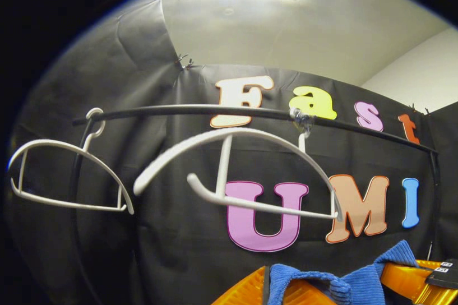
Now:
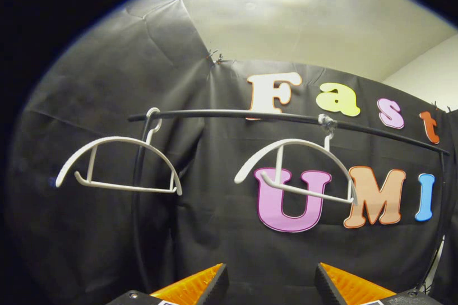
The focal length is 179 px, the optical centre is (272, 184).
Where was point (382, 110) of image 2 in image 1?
[360, 113]
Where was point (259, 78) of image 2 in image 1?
[228, 82]
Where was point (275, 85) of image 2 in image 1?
[245, 89]
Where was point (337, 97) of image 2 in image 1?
[311, 101]
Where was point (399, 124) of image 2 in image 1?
[379, 128]
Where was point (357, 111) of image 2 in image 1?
[333, 115]
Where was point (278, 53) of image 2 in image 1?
[252, 61]
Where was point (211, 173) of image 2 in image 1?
[174, 188]
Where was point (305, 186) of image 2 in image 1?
[279, 200]
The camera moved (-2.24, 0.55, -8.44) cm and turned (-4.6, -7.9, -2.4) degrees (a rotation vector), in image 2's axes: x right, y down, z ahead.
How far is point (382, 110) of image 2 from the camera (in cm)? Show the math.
Match in image 1: (360, 113)
Lens distortion: too large to triangulate
Depth by eye ≈ 75.0 cm
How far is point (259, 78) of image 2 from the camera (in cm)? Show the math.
Match in image 1: (228, 82)
Lens distortion: too large to triangulate
Depth by eye ≈ 73.3 cm
